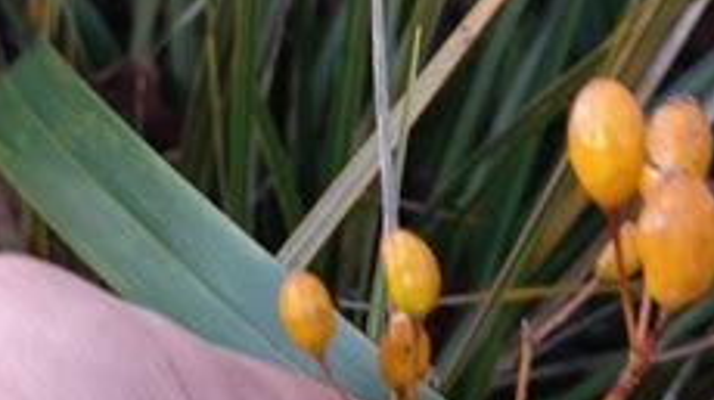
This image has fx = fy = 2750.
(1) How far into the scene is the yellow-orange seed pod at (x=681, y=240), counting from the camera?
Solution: around 279 millimetres
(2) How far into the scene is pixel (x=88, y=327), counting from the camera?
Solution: around 320 millimetres
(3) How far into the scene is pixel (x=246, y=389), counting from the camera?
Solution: around 339 millimetres
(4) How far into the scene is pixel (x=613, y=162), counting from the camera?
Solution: around 288 millimetres
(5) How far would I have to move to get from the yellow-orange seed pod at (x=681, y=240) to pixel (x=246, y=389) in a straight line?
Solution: around 78 millimetres
